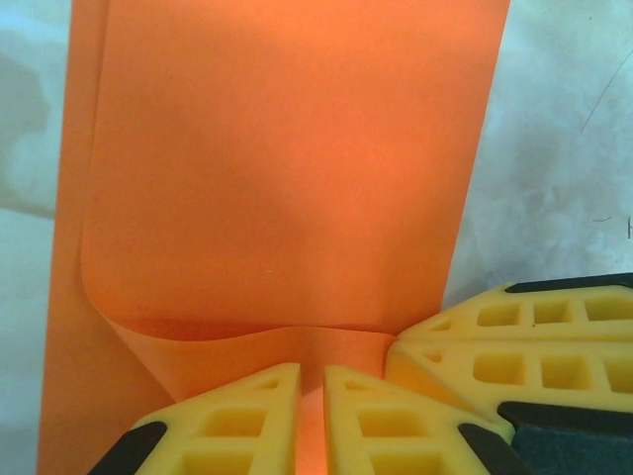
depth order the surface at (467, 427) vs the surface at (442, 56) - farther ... surface at (442, 56)
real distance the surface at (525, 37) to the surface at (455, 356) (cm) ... 9
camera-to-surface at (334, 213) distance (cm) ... 9
